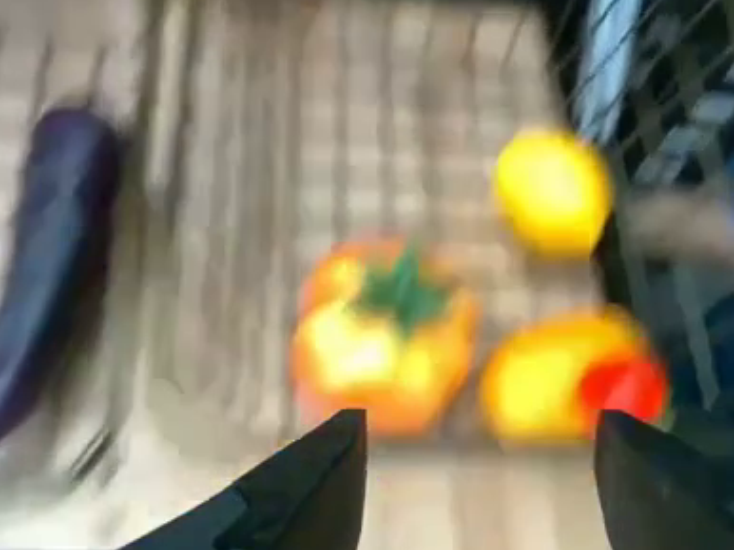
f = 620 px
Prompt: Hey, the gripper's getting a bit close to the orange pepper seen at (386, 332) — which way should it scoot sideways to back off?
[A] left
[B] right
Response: B

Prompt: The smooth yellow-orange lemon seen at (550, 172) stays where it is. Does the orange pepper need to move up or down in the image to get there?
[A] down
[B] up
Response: B

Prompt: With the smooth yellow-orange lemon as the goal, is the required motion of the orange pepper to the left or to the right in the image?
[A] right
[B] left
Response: A

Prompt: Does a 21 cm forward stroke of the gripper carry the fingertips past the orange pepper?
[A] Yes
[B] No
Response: A

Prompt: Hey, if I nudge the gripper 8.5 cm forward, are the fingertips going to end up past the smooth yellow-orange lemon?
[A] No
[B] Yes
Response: A

